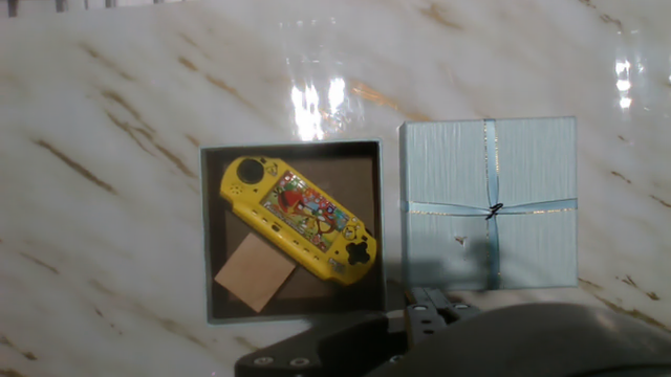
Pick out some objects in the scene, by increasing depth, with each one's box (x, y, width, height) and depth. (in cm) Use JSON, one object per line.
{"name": "brown wooden block", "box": [215, 232, 81, 80], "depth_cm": 39.6}
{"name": "yellow handheld game console", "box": [220, 156, 156, 130], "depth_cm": 41.6}
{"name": "light blue gift box lid", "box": [399, 117, 179, 173], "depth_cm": 41.9}

